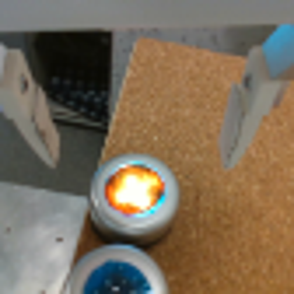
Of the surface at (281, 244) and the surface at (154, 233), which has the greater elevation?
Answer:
The surface at (154, 233)
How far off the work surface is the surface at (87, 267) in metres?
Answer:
Approx. 0.042 metres
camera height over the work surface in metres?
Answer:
Approx. 0.278 metres
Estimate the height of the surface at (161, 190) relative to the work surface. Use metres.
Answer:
Approx. 0.039 metres
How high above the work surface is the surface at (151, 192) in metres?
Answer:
Approx. 0.040 metres
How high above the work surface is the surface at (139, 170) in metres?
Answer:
Approx. 0.042 metres
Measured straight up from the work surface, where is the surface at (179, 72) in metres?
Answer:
Approx. 0.000 metres
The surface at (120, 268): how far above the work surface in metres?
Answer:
Approx. 0.043 metres
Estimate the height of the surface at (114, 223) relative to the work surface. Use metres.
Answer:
Approx. 0.034 metres
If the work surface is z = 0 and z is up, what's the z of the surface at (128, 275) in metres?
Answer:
Approx. 0.042 metres
